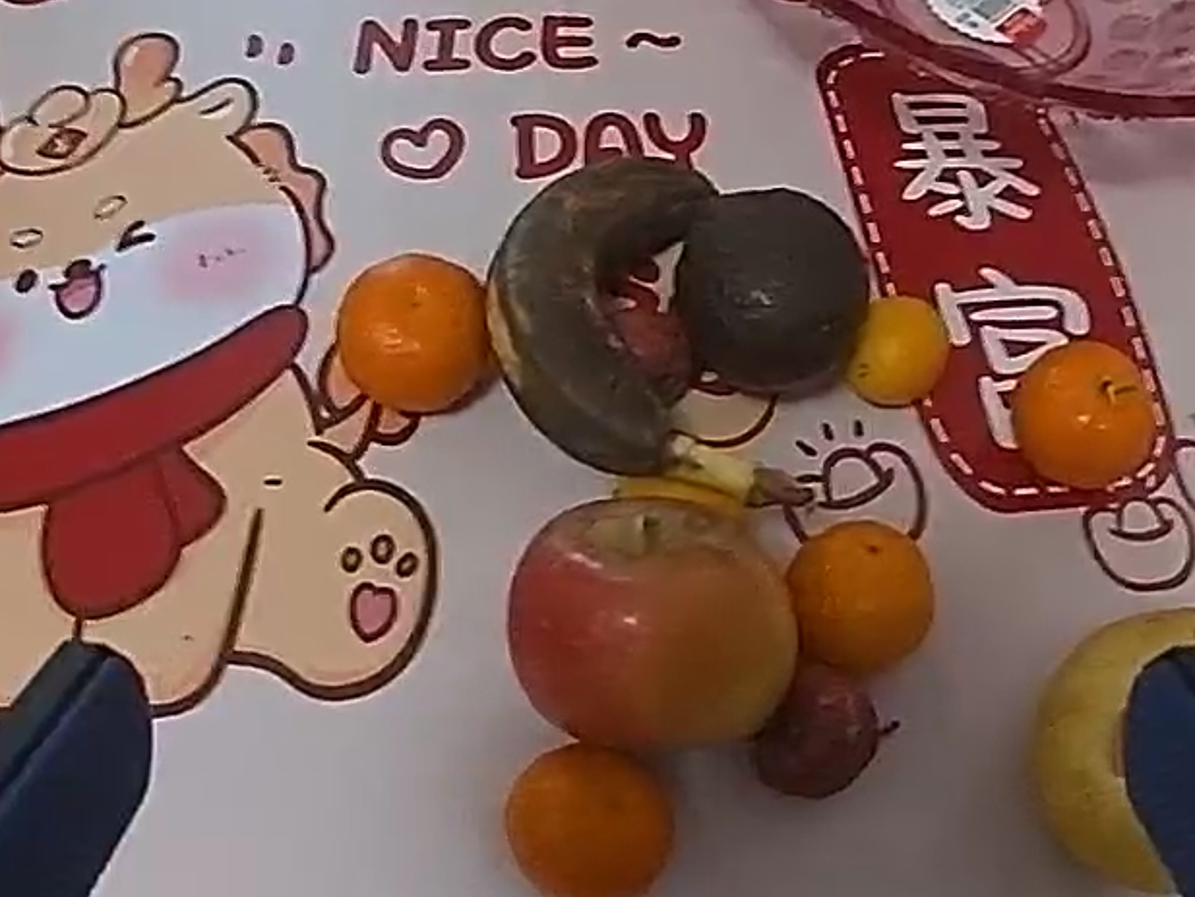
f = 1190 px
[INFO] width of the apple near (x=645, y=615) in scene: 6.5 centimetres
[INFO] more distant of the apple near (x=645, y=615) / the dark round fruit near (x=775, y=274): The dark round fruit
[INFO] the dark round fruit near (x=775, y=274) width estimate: 5.4 centimetres
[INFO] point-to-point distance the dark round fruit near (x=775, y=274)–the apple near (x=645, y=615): 11.2 centimetres
